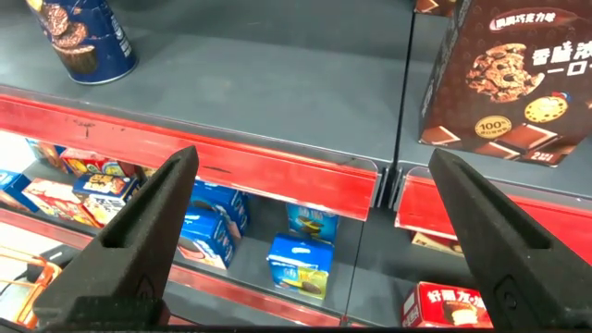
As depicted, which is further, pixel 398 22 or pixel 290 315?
pixel 290 315

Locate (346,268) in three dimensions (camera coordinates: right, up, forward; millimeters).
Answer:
(98, -194, 569)

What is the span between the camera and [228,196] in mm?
524

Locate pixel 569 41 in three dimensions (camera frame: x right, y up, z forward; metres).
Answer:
(0.134, 0.061, 0.147)

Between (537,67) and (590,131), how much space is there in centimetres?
5.7

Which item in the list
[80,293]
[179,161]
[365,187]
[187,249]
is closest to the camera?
[80,293]

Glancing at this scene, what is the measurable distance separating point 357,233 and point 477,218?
53.6 cm

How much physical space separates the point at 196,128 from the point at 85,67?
0.427ft

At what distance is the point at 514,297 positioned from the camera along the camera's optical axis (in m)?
0.076

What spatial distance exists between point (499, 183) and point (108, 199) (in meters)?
0.549

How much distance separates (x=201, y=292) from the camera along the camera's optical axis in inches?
24.69

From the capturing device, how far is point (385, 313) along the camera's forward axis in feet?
1.695

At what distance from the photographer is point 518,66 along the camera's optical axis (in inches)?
6.38

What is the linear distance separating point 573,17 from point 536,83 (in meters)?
0.035

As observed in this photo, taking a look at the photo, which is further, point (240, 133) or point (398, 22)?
point (398, 22)

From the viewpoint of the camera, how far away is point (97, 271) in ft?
0.222

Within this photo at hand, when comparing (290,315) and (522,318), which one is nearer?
(522,318)

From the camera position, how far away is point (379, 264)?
0.569 metres

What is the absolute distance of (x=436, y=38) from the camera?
32.0 centimetres

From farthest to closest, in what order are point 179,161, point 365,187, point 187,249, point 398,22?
point 187,249 > point 398,22 > point 365,187 > point 179,161

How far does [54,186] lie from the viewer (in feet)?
1.976

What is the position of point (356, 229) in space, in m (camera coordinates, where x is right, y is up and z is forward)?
(0.126, -0.130, 0.613)

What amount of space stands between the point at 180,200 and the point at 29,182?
2.555 feet
